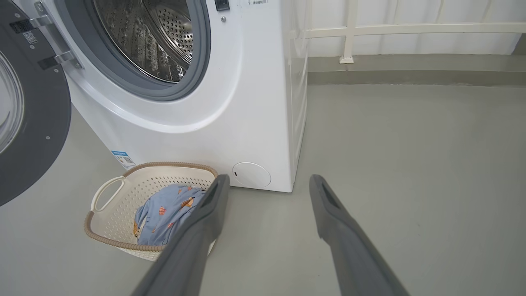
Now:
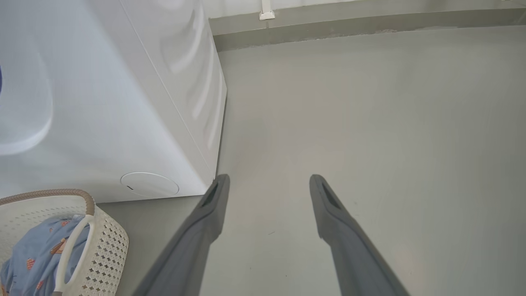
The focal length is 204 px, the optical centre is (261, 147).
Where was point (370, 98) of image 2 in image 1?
[440, 142]
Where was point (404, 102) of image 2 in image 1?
[476, 151]
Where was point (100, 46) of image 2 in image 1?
[278, 77]
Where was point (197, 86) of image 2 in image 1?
[298, 109]
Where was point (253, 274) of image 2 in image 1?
[323, 261]
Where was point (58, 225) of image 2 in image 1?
[185, 189]
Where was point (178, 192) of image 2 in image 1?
[267, 186]
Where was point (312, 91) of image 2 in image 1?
[383, 128]
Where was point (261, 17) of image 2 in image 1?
[341, 61]
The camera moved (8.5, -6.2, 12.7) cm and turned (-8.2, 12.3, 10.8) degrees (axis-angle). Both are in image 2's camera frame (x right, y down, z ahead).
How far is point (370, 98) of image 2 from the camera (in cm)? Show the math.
In image 1: (440, 142)
Lens distortion: too large to triangulate
Depth by eye ≈ 60.4 cm
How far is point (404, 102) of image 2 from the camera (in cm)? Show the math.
In image 1: (476, 151)
Lens distortion: too large to triangulate
Depth by eye ≈ 57.5 cm
